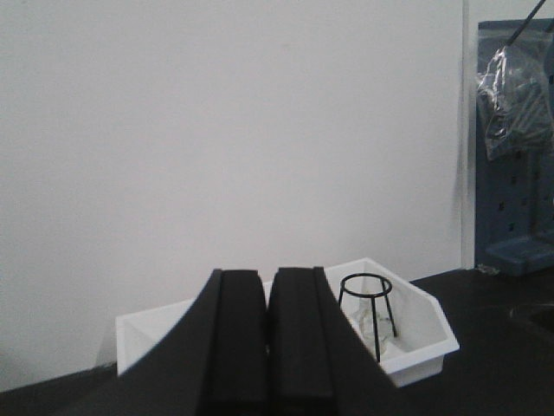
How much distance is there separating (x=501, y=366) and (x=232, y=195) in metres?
0.514

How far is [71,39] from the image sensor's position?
638 millimetres

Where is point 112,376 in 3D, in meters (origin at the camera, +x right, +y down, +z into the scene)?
(-0.254, 0.304, 0.695)

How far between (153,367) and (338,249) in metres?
0.820

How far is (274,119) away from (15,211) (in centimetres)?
44.7

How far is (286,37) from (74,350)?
0.652 metres

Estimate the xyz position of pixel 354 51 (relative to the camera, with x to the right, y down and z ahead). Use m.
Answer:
(0.163, -0.261, 0.803)

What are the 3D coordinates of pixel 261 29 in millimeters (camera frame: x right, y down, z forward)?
(-11, -276, 734)

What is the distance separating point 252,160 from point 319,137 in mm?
141

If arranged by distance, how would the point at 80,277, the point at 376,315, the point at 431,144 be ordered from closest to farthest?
the point at 376,315
the point at 80,277
the point at 431,144

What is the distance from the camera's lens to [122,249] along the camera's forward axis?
0.721m

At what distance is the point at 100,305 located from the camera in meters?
0.726

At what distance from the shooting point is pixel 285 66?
2.495 feet

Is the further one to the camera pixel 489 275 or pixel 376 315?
pixel 489 275

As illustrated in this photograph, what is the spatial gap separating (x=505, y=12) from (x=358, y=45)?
0.356 meters

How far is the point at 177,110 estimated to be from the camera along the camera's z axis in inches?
27.93

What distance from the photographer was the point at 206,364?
0.075m

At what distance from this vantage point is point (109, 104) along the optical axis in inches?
26.47

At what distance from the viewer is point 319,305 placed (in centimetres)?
9.7

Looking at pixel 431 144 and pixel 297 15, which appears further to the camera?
pixel 431 144

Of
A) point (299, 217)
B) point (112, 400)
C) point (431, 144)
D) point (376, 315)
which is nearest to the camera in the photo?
point (112, 400)

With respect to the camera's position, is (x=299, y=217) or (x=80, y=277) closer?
(x=80, y=277)

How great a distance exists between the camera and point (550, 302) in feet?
2.699
